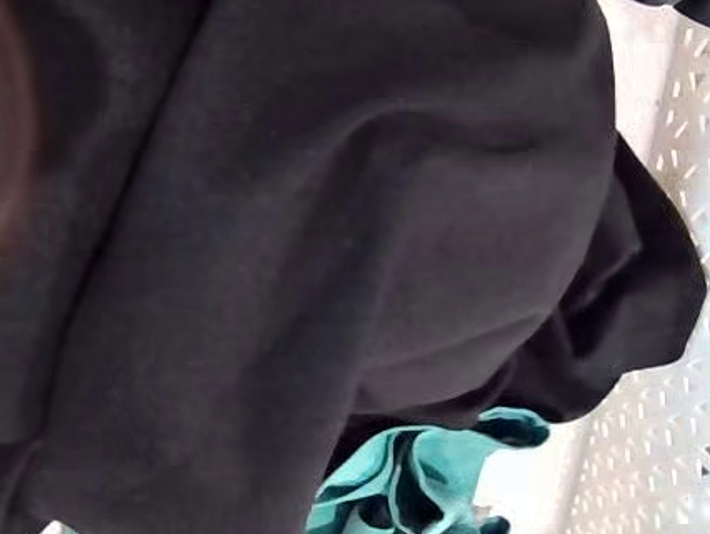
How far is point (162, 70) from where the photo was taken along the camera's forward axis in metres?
0.096

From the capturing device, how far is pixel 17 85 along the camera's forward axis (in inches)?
3.57

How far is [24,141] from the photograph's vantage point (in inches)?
3.66

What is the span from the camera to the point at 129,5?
89mm

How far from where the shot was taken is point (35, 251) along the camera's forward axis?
0.266 ft

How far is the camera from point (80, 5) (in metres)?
0.095

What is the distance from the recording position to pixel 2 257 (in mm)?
103

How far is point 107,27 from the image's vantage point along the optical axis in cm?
9.7

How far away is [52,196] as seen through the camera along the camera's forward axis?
8.4 cm
